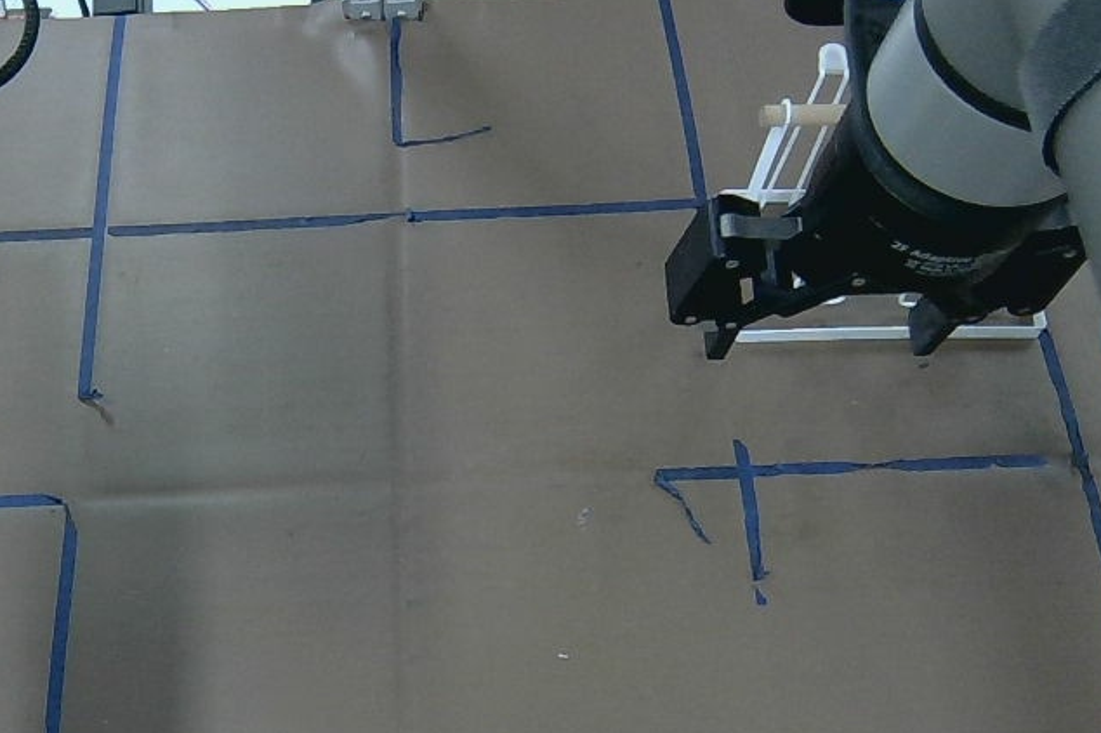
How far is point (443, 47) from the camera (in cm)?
104.9
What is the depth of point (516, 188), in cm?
98.9
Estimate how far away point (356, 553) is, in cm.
86.3
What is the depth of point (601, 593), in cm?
84.1
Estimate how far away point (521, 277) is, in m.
0.950
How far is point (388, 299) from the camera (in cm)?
95.1
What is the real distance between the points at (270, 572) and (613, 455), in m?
0.264
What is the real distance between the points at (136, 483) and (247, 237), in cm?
23.2
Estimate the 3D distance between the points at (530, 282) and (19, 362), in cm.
40.4
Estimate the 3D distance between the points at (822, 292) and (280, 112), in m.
0.675
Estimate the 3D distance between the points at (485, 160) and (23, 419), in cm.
42.7
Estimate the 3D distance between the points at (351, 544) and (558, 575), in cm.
14.7
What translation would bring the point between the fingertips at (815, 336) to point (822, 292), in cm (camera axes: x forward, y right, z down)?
-8.0, -2.6, -0.6
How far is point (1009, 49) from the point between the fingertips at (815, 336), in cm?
24.1
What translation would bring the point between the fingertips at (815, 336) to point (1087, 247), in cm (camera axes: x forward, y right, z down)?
-26.8, -3.4, 1.7
